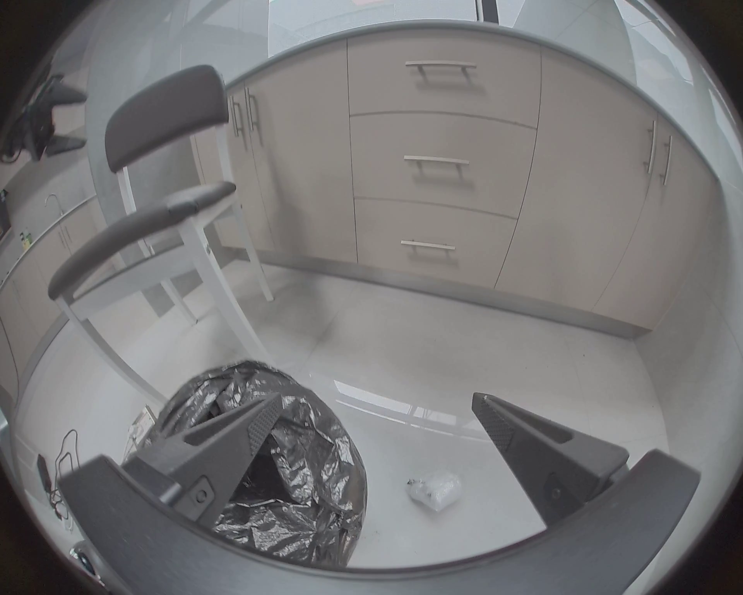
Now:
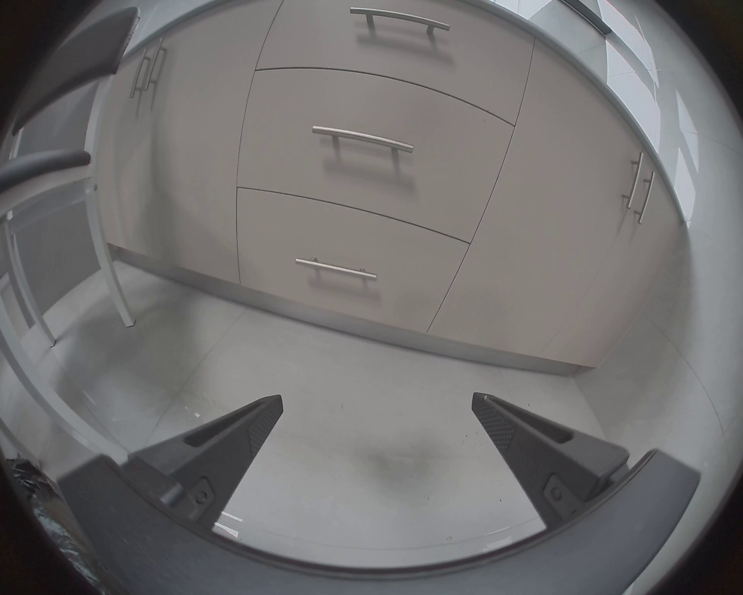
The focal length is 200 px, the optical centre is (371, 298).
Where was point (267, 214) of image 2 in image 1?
[377, 214]
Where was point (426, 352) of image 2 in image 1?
[497, 308]
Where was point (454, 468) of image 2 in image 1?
[515, 388]
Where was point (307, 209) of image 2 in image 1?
[405, 208]
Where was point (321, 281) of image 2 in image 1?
[417, 255]
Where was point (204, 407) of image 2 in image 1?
[341, 342]
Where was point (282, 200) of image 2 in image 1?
[387, 204]
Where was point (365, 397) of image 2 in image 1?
[451, 336]
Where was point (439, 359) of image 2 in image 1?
[508, 314]
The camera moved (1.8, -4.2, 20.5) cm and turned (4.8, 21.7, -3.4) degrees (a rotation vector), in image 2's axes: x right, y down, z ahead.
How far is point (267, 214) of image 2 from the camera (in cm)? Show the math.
Same point in image 1: (377, 214)
Lens distortion: too large to triangulate
Depth ≈ 33.5 cm
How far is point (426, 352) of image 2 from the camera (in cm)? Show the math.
Same point in image 1: (497, 308)
Lens distortion: too large to triangulate
Depth ≈ 56.7 cm
